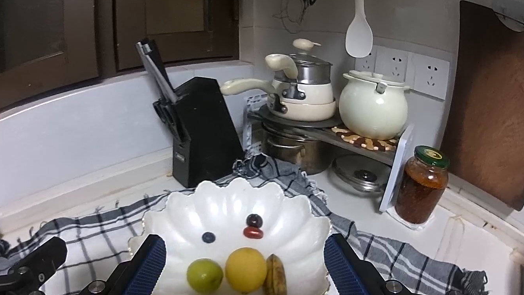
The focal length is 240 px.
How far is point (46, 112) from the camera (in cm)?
36.5
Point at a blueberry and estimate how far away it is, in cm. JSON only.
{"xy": [208, 237], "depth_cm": 38.0}
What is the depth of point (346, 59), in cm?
56.5
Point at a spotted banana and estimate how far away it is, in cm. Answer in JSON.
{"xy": [276, 283], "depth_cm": 28.4}
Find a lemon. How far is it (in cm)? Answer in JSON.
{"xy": [246, 270], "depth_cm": 28.4}
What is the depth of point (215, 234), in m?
0.400
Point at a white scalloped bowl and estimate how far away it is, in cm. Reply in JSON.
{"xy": [202, 203], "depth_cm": 41.9}
